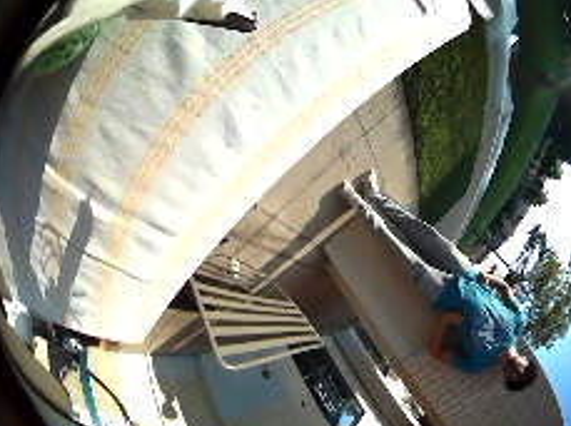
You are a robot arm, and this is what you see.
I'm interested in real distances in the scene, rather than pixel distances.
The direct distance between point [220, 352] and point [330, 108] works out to 0.42 m.
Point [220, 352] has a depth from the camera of 0.30 m.
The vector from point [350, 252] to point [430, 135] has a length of 1.26 m.
